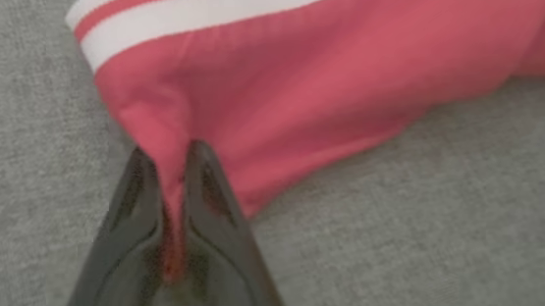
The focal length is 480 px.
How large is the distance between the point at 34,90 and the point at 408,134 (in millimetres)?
90

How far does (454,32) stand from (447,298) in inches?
2.31

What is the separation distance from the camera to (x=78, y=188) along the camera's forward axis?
9.3cm

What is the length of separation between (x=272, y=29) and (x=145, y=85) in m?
0.032

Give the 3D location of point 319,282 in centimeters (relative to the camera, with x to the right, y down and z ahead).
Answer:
(0.9, 2.6, 10.2)

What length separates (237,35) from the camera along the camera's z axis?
103mm

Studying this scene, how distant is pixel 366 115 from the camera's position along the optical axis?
0.372 ft

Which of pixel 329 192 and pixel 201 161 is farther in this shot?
pixel 329 192

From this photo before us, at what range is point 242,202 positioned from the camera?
3.99 inches

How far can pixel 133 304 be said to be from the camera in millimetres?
68

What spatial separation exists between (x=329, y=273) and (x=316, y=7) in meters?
0.060

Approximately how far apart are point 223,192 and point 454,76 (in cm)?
6.3

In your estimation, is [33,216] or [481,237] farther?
[481,237]

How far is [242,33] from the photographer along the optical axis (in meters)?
0.103

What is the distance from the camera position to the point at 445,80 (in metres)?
0.116

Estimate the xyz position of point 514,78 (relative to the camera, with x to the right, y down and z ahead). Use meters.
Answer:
(0.066, -0.021, 0.146)

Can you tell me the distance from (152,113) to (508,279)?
85mm

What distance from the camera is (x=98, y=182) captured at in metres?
0.095

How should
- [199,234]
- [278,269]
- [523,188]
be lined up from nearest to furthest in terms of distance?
[199,234], [278,269], [523,188]

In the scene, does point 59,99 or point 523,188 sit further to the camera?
point 523,188

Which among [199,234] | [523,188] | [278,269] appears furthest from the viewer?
[523,188]

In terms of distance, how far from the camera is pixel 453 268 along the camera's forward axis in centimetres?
11.3

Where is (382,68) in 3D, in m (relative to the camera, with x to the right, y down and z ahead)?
(0.024, -0.019, 0.113)
